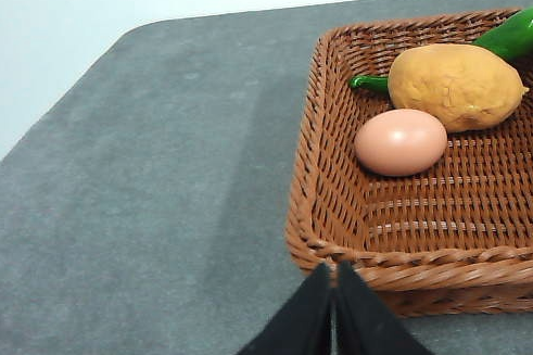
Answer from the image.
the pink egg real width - 0.058m.
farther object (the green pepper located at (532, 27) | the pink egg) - The green pepper.
